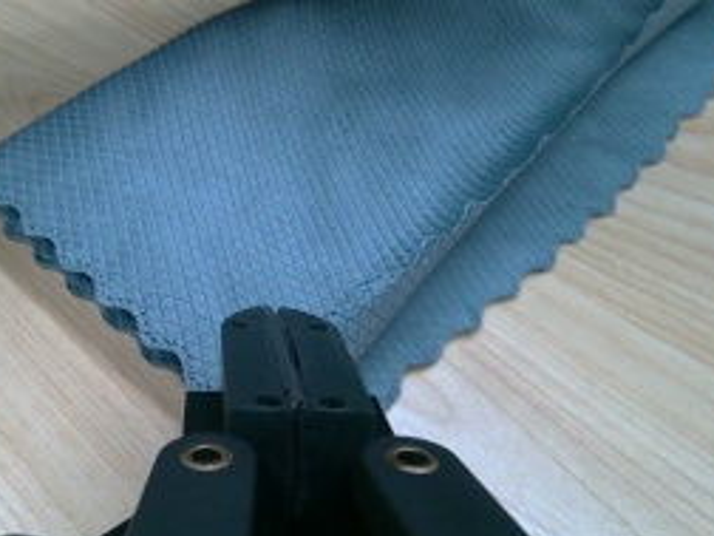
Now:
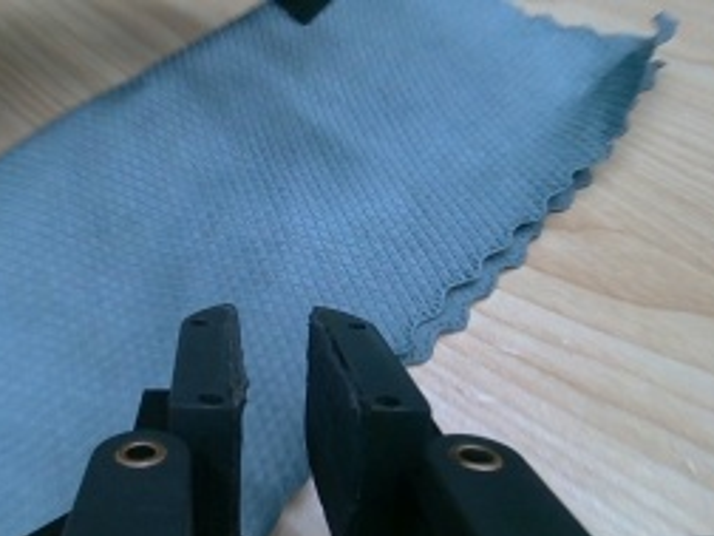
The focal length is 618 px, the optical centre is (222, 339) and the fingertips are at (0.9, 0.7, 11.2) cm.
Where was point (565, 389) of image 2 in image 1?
out of view
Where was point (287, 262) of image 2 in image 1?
[427, 154]
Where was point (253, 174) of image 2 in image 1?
[385, 80]
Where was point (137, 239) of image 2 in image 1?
[282, 130]
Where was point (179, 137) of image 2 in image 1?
[314, 45]
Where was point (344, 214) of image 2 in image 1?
[477, 116]
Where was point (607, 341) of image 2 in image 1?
out of view
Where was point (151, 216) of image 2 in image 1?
[292, 111]
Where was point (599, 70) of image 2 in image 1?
out of view
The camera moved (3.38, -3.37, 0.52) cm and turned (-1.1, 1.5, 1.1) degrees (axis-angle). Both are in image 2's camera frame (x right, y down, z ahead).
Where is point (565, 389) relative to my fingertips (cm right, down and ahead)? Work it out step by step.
In image 1: out of view, so can't triangulate
Depth by eye ≈ 14.0 cm
Right of the camera = (x - centre x) × depth / focal length = (565 - 222) × 14.0 / 618 = 7.8 cm
Down from the camera = (y - centre y) × depth / focal length = (389 - 339) × 14.0 / 618 = 1.1 cm
Offset = (right, down, depth) - fingertips = (7.8, 1.1, 14.0) - (0.9, 0.7, 11.2) = (6.9, 0.4, 2.8) cm
If I closed now, would that point be between the fingertips? no
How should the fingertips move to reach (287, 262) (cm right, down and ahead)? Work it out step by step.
In image 1: (427, 154)
Lens distortion: small
With the camera's turn undone = (427, 154) rotated by (1.1, -1.5, -1.1) degrees = (407, 139)
Disparity in y = 139 - 262 = -123 px
Pixels from centre = 139 - 339 = -200 px
Depth = (focal length × move down - pixels from centre × move ahead) / disparity = (618 × (-3.37) - (-200) × 0.52) / (-123) = (-2082.66 - (-104)) / (-123) = -1978.66 / (-123) = 16.1 cm
Right of the camera = (x - centre x) × depth / focal length = (287 - 222) × 16.1 / 618 = 1.7 cm
Down from the camera = (y - centre y) × depth / focal length = (262 - 339) × 16.1 / 618 = -2.0 cm
Offset = (right, down, depth) - fingertips = (1.7, -2.0, 16.1) - (0.9, 0.7, 11.2) = (0.8, -2.7, 4.9) cm
If I closed now, would that point be between the fingertips? no
